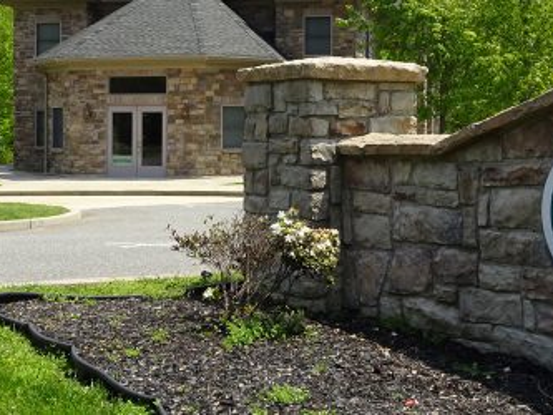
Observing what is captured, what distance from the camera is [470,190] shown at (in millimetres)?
5689

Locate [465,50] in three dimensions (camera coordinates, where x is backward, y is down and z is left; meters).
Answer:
(-23.66, -3.61, -4.35)

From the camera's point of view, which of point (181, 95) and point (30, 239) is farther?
point (181, 95)

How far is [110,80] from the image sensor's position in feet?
104

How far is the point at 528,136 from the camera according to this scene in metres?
5.33

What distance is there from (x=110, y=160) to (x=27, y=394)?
27.5 meters

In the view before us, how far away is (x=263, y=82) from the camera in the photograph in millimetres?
7226

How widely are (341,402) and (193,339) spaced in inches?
59.5

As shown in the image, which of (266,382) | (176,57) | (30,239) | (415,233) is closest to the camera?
(266,382)

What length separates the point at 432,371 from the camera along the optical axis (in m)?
5.39

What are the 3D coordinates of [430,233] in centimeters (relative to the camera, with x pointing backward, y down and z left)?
(-600, 15, -90)

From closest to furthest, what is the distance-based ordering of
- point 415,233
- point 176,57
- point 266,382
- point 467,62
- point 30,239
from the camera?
point 266,382
point 415,233
point 30,239
point 467,62
point 176,57

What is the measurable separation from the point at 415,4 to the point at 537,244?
19.1 metres

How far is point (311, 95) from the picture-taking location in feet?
22.3

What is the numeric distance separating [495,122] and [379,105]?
1665mm

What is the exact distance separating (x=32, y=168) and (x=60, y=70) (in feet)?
16.0

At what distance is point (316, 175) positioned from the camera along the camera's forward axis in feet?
22.0

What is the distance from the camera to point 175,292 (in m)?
7.98

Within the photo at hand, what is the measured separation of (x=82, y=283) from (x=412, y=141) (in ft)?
12.3

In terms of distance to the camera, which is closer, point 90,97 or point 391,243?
point 391,243

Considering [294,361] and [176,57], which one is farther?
[176,57]

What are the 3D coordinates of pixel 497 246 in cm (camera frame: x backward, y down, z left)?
(-552, 21, -119)

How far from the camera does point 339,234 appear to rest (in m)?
6.73
